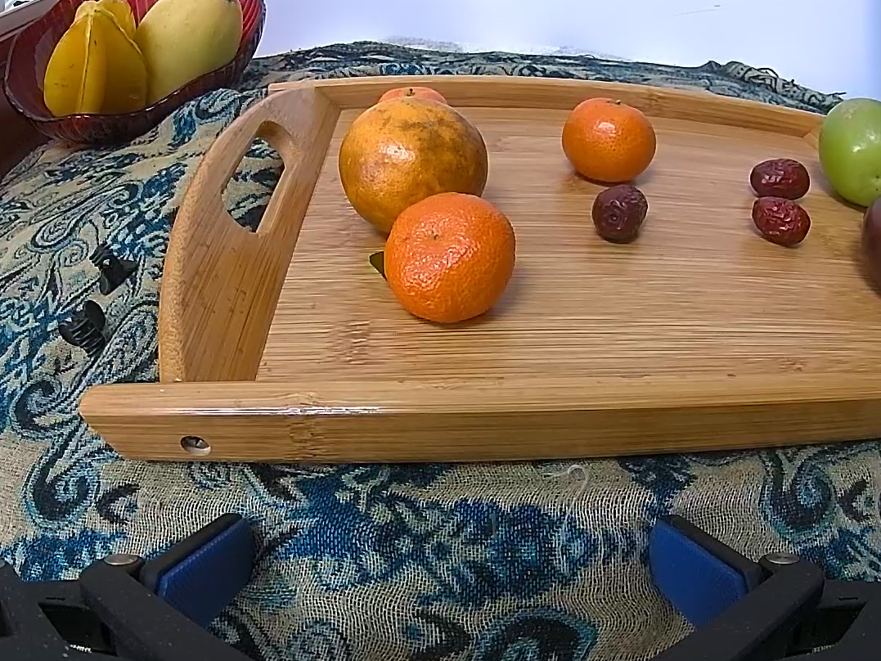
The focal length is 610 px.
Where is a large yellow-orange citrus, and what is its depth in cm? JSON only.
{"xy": [411, 165], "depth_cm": 19.2}
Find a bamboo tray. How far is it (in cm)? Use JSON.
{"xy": [622, 352], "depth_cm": 18.3}
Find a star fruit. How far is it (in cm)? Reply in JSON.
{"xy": [95, 61], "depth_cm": 30.2}
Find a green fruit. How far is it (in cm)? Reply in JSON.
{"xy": [865, 149], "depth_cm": 23.9}
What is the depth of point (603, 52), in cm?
57.9
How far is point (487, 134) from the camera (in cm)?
29.5
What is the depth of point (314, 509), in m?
0.149
